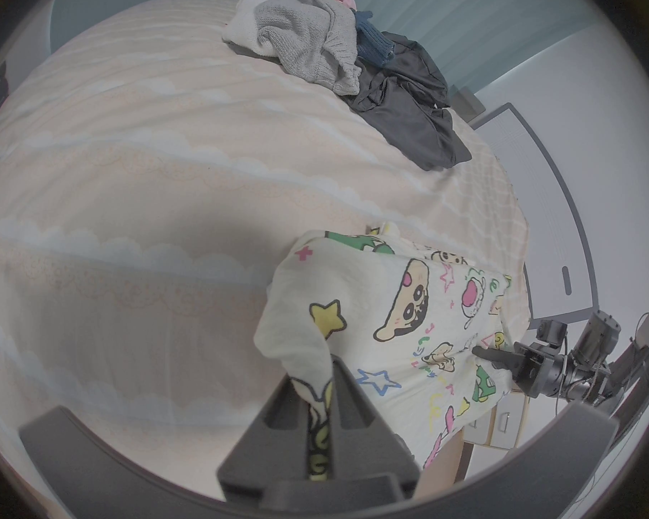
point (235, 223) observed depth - 104 mm.
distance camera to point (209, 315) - 85 mm.
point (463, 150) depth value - 323 mm.
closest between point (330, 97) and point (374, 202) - Point (374, 202).
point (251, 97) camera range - 134 mm.
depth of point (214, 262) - 93 mm.
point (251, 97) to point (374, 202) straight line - 157 mm.
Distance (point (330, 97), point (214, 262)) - 252 mm.
